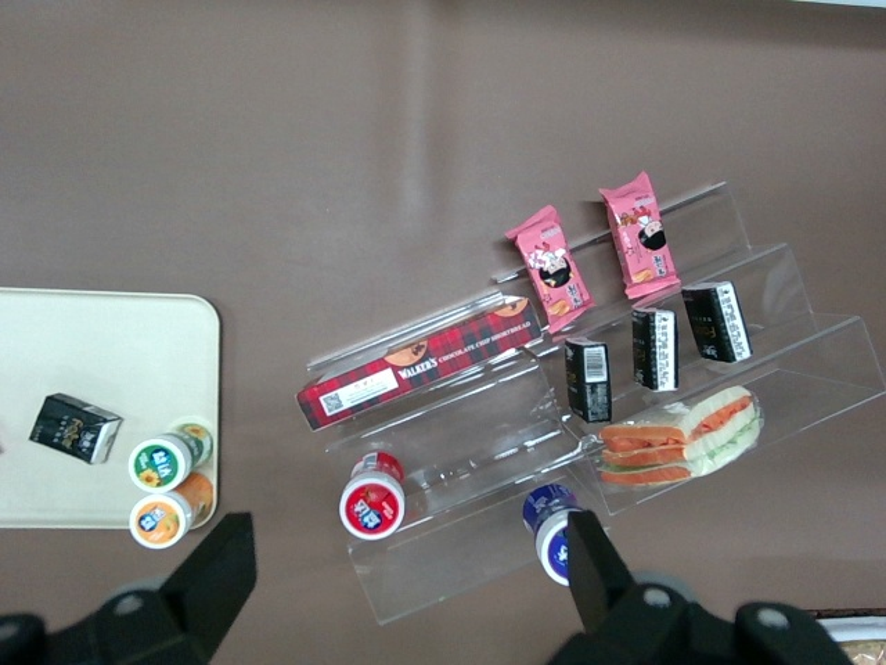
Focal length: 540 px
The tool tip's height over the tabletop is 46.2 cm.
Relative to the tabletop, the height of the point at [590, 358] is 13.9 cm.
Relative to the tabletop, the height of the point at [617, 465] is 17.6 cm.
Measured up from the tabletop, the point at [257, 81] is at 0.0 cm.
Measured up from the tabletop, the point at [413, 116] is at 0.0 cm.
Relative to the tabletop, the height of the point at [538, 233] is 6.4 cm.
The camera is 61.4 cm above the tabletop.
